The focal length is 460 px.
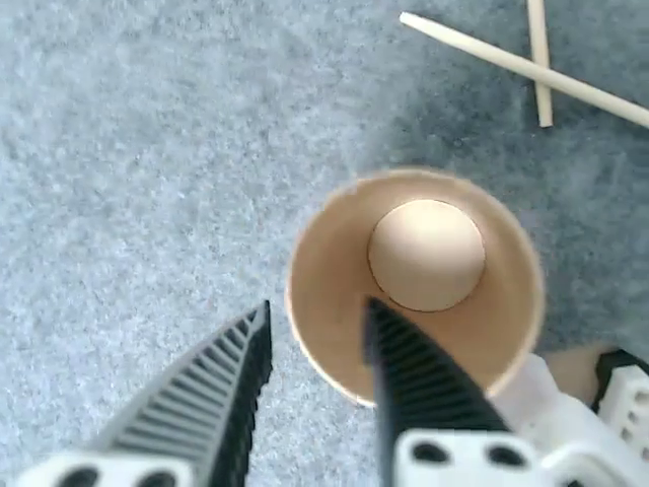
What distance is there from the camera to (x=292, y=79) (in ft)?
0.770

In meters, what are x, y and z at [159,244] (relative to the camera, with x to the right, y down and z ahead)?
(-0.098, 0.004, 0.295)

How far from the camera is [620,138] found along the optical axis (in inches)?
7.66

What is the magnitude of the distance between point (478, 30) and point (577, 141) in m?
0.065

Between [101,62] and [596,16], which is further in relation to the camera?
[101,62]

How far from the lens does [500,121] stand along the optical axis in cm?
20.9

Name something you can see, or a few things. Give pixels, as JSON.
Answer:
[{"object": "brown paper cup", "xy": [426, 255]}]

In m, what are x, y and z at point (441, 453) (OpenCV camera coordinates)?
(0.021, 0.035, 0.075)

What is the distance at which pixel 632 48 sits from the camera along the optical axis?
185mm

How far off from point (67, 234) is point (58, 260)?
0.082 feet

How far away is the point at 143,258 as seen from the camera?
303 millimetres

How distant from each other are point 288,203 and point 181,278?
94mm

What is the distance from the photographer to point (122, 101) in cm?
27.6

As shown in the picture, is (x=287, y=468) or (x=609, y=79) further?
(x=287, y=468)

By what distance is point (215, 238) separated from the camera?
0.909 ft

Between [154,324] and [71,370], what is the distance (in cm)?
10.6

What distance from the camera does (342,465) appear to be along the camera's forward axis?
283mm
